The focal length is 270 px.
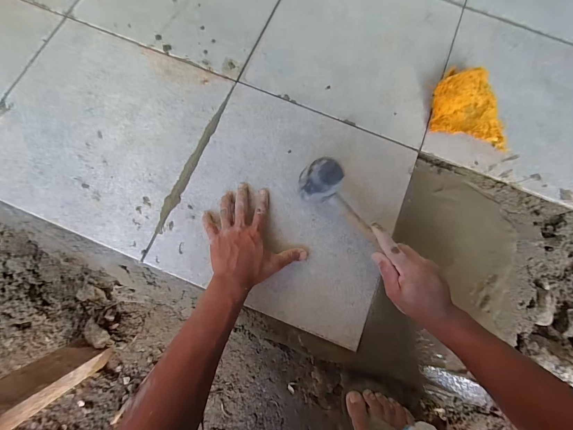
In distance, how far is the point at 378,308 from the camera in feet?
1.561

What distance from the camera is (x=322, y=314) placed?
0.467 metres

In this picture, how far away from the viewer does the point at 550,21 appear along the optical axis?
64.5 cm

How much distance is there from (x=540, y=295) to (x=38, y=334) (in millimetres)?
955

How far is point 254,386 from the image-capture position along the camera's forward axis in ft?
1.673

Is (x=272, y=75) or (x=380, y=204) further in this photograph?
(x=272, y=75)

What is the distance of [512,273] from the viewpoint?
0.489 metres

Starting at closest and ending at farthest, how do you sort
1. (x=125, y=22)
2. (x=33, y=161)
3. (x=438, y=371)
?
(x=438, y=371) < (x=33, y=161) < (x=125, y=22)

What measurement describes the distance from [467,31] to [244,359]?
0.865 meters

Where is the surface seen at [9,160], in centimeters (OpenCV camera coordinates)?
(-52.2, -10.3, 50.9)

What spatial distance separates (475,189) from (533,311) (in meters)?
0.242

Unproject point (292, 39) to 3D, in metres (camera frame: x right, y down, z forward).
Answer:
(0.013, -0.389, 0.601)

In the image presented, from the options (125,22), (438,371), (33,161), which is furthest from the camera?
(125,22)

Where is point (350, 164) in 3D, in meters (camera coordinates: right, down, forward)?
(0.127, -0.101, 0.536)

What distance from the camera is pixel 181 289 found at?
1.601ft

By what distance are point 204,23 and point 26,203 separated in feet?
1.680

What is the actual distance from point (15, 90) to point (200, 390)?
26.96 inches

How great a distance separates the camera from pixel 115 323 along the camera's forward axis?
51.8cm

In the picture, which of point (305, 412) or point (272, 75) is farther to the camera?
point (272, 75)

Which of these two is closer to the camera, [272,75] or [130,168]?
[130,168]

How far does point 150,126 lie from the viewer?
0.538 metres

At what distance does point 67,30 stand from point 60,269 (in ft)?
1.677

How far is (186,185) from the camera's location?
1.687 ft
